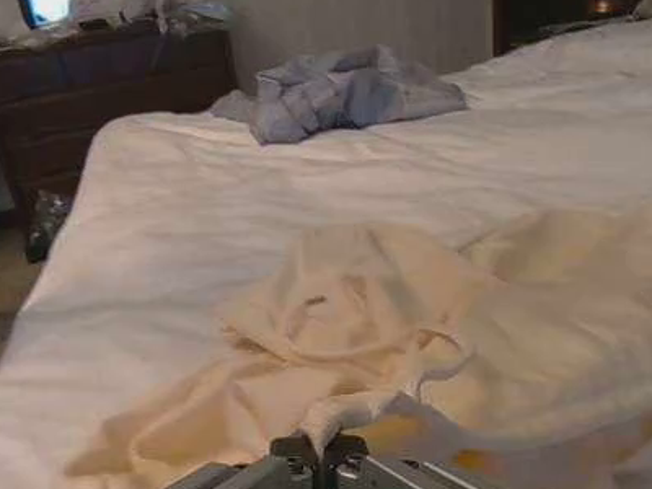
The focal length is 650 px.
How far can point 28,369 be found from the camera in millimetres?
444

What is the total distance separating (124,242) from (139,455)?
1.338ft

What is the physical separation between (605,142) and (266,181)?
0.42 metres

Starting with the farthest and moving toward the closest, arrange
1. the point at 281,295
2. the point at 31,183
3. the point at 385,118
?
the point at 31,183
the point at 385,118
the point at 281,295

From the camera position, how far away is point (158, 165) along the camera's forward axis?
109.5cm

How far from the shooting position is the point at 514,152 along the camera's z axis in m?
0.84

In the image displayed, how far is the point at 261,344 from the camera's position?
1.276ft

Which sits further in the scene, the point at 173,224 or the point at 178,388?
the point at 173,224

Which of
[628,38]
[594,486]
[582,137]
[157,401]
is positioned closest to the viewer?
[594,486]

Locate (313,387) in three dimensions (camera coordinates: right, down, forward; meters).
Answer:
(-0.006, 0.069, 0.304)

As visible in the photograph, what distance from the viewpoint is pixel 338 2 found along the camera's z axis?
3610 millimetres

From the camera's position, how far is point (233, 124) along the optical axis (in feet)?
4.50

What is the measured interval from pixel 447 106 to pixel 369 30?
2.67 meters

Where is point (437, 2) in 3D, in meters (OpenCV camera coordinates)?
(0.613, -1.344, 3.757)

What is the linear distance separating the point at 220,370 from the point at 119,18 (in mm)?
3041

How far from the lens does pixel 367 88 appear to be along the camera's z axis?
1.18m

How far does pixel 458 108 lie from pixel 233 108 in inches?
21.63

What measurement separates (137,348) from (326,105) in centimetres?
77.5

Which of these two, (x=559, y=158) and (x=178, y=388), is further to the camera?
(x=559, y=158)

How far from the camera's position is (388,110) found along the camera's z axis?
1186 mm

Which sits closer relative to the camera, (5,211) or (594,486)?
(594,486)

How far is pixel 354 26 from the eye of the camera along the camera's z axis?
3.67m

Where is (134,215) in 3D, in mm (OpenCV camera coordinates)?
(-231, -34, 764)
